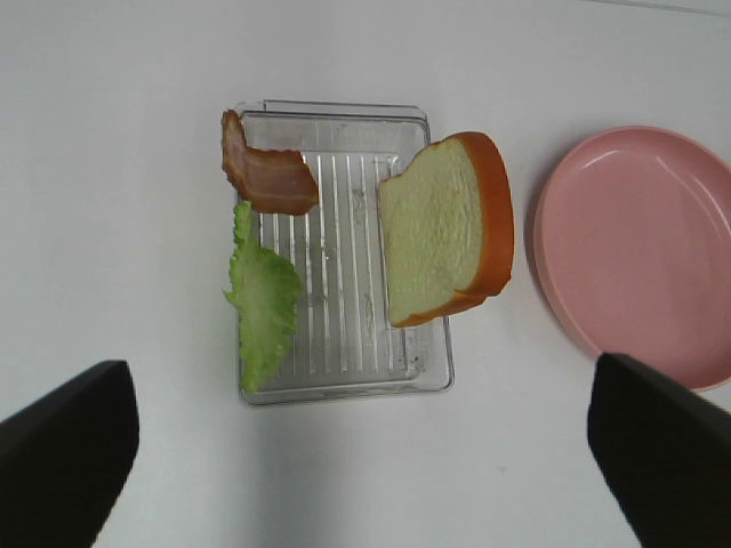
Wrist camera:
Prompt: nearest to the jaws — the bacon strip or the plate located at (633, 231)?
Response: the bacon strip

